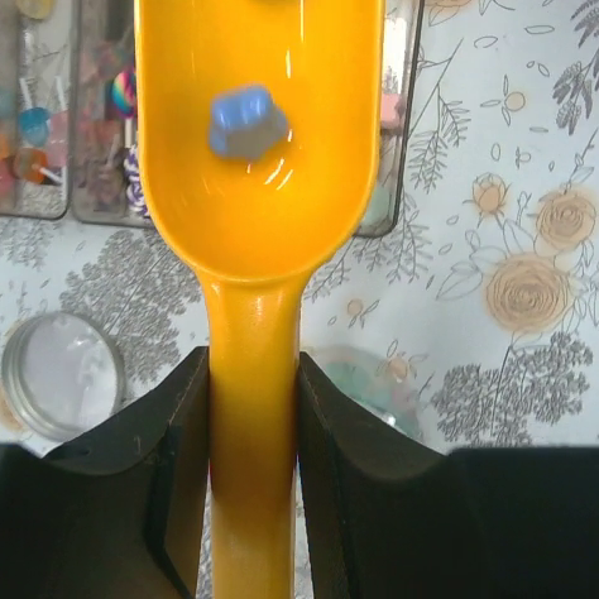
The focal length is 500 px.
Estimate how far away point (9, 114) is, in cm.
31.4
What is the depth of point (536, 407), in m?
0.262
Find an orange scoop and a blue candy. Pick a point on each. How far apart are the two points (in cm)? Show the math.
Orange scoop: pixel (259, 226), depth ≈ 12.3 cm
Blue candy: pixel (247, 123), depth ≈ 12.0 cm
Offset across the image ≈ 2.5 cm
Depth offset = 12.3 - 12.0 = 0.3 cm
Straight-line distance = √(offset across the image² + depth offset²) = √(2.5² + 0.3²) = 2.5 cm
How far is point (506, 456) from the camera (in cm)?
3.3
